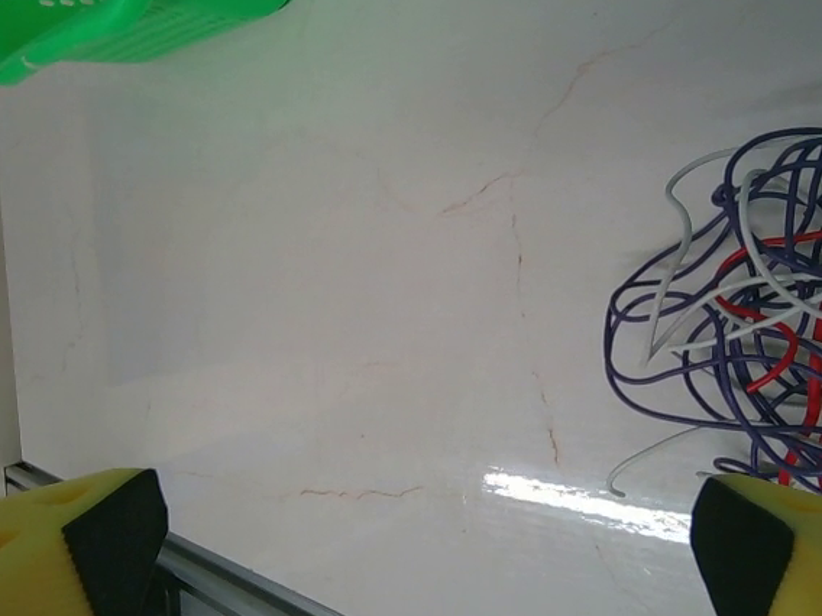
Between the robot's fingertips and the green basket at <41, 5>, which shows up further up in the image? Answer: the green basket at <41, 5>
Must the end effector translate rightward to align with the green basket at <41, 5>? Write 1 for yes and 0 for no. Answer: 0
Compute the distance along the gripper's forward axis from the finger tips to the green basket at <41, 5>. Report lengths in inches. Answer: 13.9
